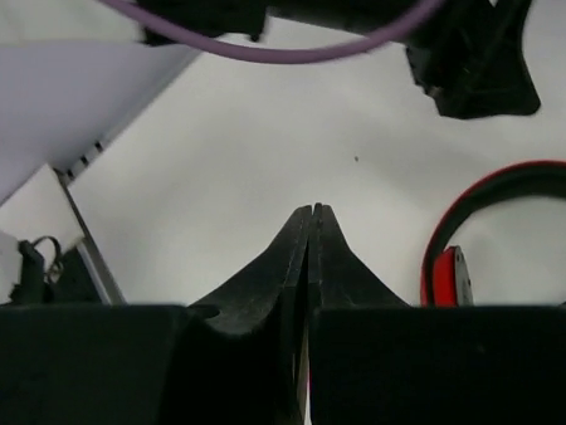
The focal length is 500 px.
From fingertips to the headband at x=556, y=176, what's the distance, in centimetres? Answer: roughly 32.0 centimetres
